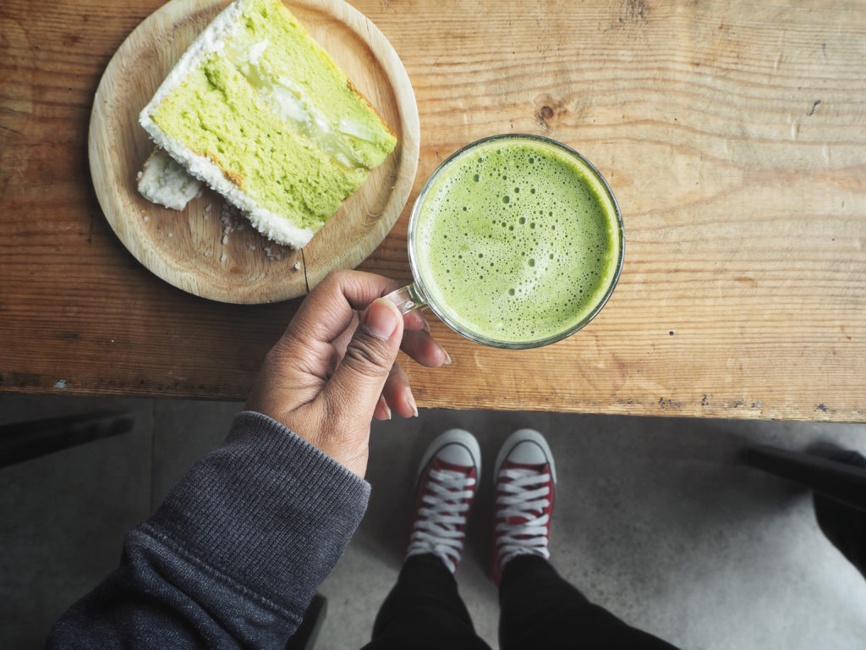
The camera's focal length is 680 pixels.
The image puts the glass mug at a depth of 31 centimeters.
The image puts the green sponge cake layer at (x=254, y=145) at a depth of 34 centimeters.
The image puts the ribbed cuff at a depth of 28 centimeters.
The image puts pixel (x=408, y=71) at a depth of 36 centimeters.
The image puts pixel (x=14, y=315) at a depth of 35 centimeters.
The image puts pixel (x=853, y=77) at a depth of 36 centimeters.
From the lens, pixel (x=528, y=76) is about 36 centimeters away.
